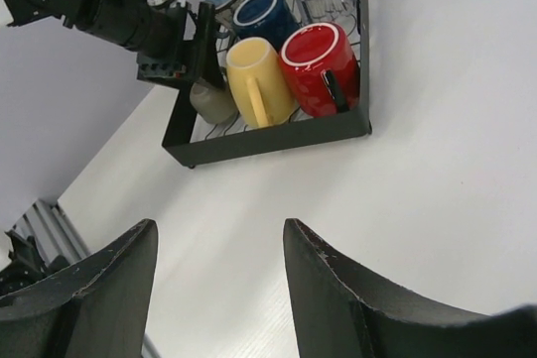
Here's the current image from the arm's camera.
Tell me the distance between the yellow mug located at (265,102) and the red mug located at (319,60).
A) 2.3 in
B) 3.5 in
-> B
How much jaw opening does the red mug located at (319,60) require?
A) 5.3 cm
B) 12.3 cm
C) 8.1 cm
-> C
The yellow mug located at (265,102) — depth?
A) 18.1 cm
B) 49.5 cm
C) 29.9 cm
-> B
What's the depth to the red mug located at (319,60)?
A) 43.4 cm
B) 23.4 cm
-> A
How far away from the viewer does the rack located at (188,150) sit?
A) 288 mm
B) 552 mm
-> B
